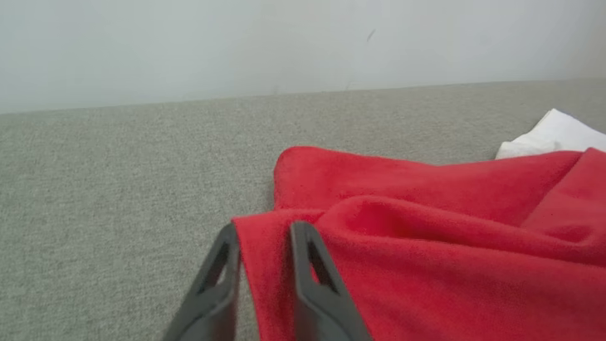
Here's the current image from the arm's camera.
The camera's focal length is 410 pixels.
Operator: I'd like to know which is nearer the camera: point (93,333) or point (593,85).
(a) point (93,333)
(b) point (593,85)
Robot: (a) point (93,333)
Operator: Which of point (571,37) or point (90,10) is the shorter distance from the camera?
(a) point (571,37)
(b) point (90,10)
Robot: (b) point (90,10)
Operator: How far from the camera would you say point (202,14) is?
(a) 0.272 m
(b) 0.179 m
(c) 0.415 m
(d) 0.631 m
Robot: (c) 0.415 m
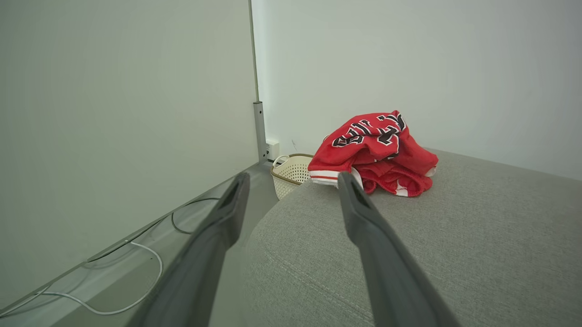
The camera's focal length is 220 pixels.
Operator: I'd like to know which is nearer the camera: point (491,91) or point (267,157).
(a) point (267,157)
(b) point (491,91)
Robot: (b) point (491,91)
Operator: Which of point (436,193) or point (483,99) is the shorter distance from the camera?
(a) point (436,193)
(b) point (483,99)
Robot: (a) point (436,193)
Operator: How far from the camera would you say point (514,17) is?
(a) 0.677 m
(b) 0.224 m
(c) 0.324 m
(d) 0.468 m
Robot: (d) 0.468 m
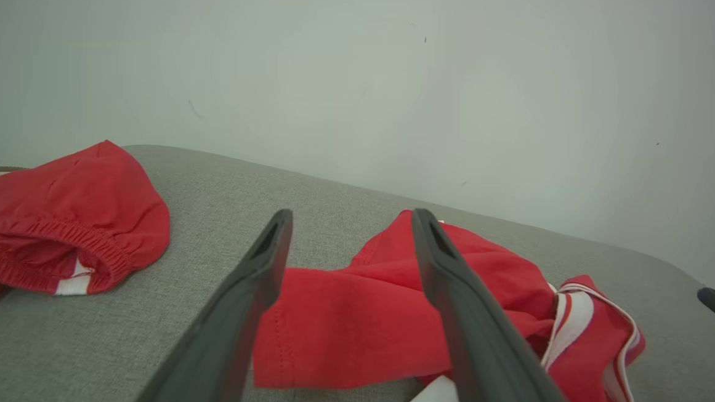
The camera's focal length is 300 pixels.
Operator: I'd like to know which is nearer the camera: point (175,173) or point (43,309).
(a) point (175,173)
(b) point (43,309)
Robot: (b) point (43,309)
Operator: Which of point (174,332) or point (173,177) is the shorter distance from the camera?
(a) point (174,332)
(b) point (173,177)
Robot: (a) point (174,332)
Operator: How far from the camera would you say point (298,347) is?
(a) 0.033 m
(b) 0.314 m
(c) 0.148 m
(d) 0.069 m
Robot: (c) 0.148 m
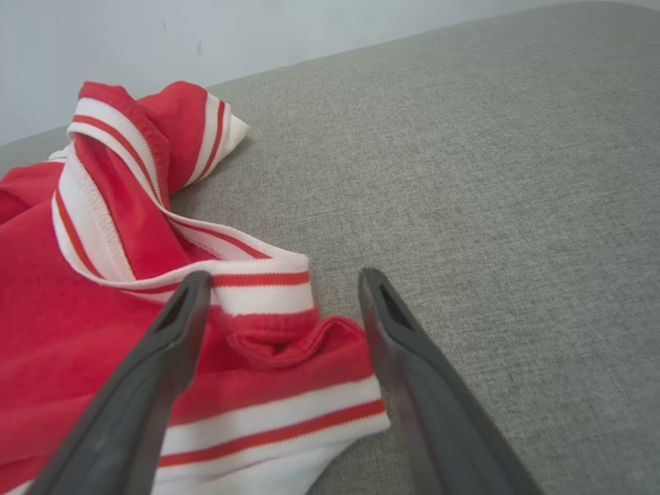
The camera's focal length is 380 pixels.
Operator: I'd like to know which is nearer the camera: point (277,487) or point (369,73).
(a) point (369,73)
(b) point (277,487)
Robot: (b) point (277,487)
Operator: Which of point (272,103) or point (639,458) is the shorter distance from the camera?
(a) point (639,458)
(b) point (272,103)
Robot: (a) point (639,458)
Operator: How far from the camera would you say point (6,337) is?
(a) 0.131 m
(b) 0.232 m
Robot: (a) 0.131 m
